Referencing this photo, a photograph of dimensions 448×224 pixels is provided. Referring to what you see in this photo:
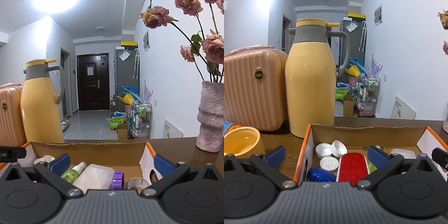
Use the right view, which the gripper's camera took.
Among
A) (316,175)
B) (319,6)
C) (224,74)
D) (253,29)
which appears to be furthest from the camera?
(319,6)

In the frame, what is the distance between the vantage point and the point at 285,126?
39.4cm

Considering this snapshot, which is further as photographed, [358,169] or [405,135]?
[405,135]

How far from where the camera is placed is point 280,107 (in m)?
0.322

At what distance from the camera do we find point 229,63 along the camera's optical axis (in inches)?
9.28

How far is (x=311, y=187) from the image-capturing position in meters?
0.055

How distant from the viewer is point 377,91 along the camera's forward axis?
1897 mm

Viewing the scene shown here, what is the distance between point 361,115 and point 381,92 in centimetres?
51.1

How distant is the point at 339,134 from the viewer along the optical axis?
296mm

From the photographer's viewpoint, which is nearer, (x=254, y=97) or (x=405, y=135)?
(x=254, y=97)

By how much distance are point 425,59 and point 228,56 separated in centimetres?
124.6

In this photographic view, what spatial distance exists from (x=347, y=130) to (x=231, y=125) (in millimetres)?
328

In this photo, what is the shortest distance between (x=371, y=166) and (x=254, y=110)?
0.321 meters

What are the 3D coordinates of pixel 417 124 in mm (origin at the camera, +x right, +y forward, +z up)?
(342, 459, -51)

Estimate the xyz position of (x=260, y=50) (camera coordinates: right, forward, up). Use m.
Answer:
(-0.181, 0.250, 0.153)

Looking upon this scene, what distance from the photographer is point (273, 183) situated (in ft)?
0.187

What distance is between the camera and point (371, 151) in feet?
0.428

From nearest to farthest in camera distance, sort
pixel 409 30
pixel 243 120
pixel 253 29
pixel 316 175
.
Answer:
pixel 316 175, pixel 243 120, pixel 409 30, pixel 253 29

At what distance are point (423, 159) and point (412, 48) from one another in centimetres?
131.0

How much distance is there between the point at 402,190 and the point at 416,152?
1.087 ft

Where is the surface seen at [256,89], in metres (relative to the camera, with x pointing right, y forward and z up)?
(-0.202, 0.279, 0.058)

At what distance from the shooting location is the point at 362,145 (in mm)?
313

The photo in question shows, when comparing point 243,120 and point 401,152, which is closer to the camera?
point 401,152
